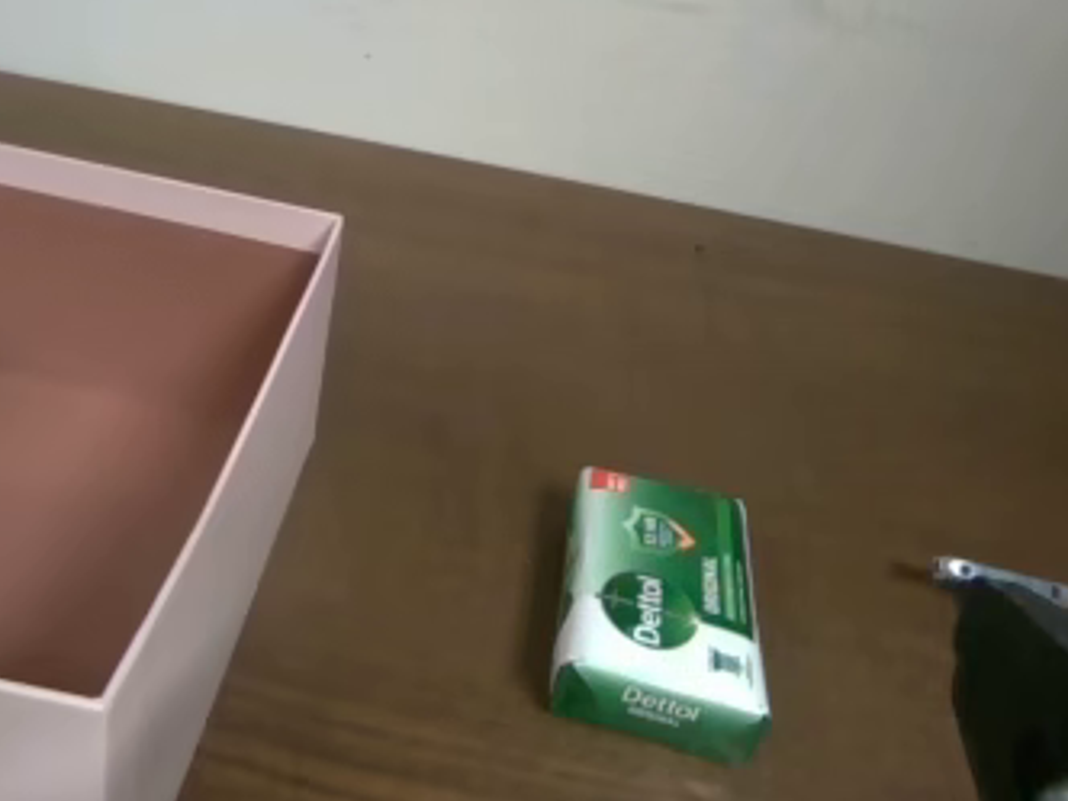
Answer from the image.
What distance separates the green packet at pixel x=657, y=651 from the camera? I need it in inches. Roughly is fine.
11
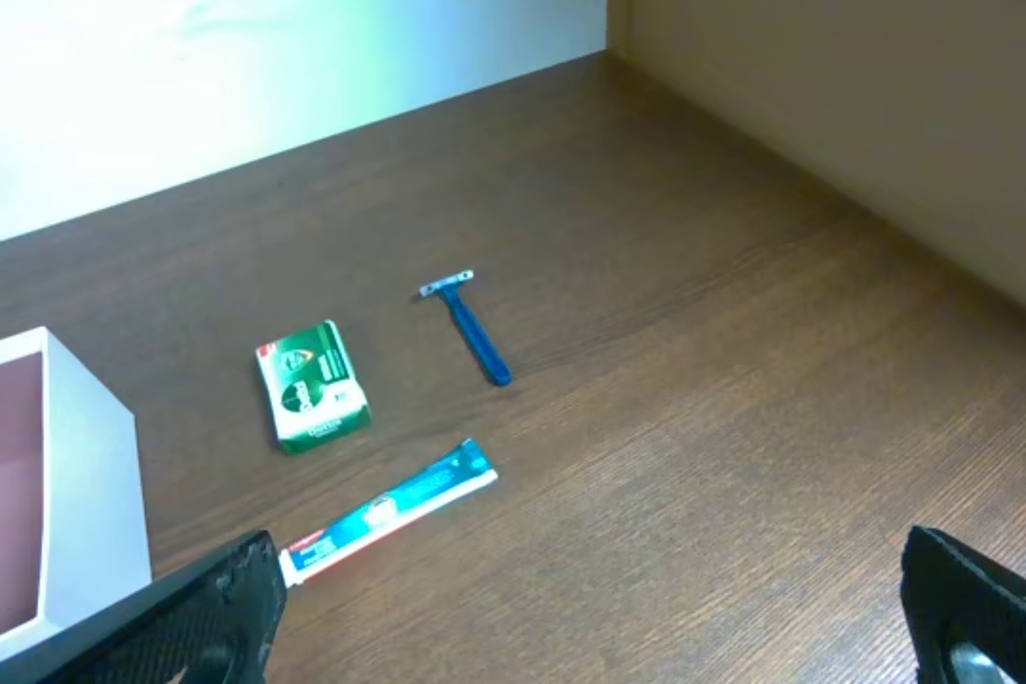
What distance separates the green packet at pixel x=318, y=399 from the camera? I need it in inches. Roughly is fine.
16
